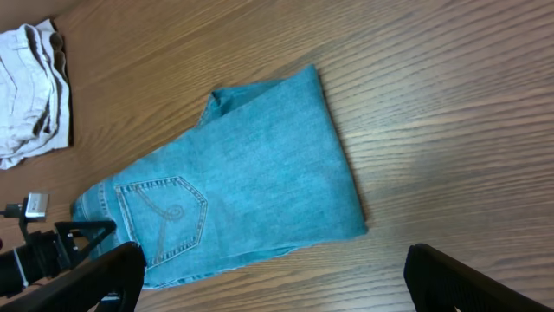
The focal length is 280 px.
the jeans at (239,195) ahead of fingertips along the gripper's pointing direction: 24 centimetres
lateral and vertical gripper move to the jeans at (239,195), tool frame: 5 centimetres left, then 13 centimetres down
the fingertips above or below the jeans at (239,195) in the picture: below
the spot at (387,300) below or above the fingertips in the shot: below
